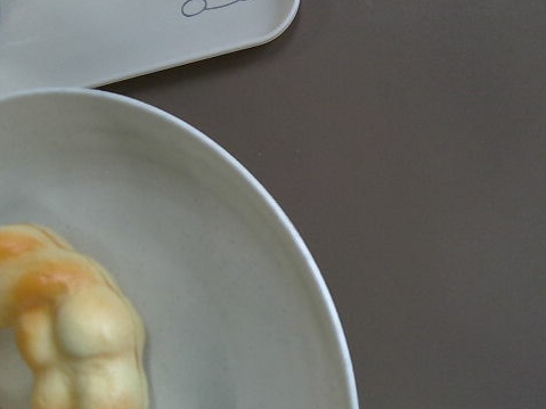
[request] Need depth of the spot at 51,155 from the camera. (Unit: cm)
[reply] The spot at 51,155 sits about 19.2 cm away.
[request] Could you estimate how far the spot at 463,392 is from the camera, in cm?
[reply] The camera is 32.4 cm from the spot at 463,392.
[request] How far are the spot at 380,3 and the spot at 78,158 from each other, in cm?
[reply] Just about 23.4 cm.
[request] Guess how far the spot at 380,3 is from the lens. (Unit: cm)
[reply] I'd say 33.9 cm.
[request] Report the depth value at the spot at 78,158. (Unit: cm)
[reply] About 19.0 cm from the camera.
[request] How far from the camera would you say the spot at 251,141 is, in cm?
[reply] The depth is 36.4 cm.
